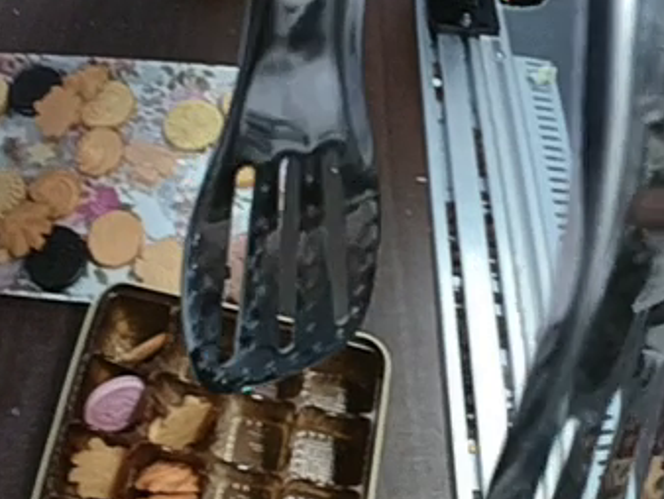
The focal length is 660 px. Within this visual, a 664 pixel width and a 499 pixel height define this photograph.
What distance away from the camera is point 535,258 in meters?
0.48

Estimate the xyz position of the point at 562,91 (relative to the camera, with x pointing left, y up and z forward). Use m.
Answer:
(-0.210, 0.147, 0.571)

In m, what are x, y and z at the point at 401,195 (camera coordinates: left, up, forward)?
(-0.053, 0.041, 0.502)

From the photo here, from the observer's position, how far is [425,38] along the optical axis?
587 millimetres

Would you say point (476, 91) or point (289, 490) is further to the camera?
point (476, 91)

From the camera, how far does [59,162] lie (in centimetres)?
47.6

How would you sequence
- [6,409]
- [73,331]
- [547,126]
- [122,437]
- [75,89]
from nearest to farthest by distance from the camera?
[122,437]
[6,409]
[73,331]
[75,89]
[547,126]

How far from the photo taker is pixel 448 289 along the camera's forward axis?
466 mm

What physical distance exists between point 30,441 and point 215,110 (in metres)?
0.28

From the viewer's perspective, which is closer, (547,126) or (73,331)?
(73,331)

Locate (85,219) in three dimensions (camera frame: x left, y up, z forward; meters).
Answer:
(0.179, 0.021, 0.459)

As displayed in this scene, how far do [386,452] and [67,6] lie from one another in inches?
19.02

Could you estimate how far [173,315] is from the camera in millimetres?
394

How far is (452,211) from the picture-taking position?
19.67 inches

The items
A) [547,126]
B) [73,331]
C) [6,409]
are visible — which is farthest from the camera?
[547,126]

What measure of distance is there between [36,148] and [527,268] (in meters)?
0.39

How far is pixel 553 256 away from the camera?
0.48 meters

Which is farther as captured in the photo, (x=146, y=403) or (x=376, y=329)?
(x=376, y=329)

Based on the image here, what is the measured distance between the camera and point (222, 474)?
36.3 centimetres

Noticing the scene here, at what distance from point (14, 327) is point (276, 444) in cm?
19.9

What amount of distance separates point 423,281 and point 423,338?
0.142ft

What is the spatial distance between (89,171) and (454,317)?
11.33 inches

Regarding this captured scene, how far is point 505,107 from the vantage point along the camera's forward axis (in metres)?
0.55
